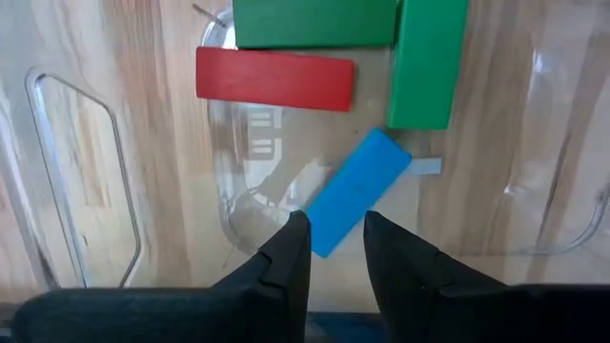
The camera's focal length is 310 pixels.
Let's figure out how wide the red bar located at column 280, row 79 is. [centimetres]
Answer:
2.4 cm, roughly.
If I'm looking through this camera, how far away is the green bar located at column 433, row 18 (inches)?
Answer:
Somewhere near 5.5 in.
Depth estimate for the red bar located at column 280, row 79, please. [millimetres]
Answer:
About 148 mm.
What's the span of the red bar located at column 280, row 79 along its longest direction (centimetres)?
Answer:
Around 7.5 cm, longest side.
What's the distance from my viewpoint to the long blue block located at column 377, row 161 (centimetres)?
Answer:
Roughly 16.1 cm.
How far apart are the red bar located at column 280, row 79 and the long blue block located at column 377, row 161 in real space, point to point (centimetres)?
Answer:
It's about 6.4 cm.
